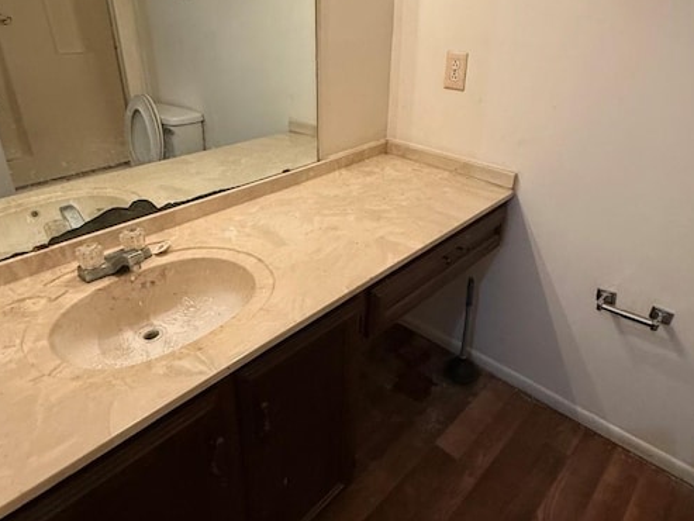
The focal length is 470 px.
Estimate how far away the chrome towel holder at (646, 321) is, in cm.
137.8
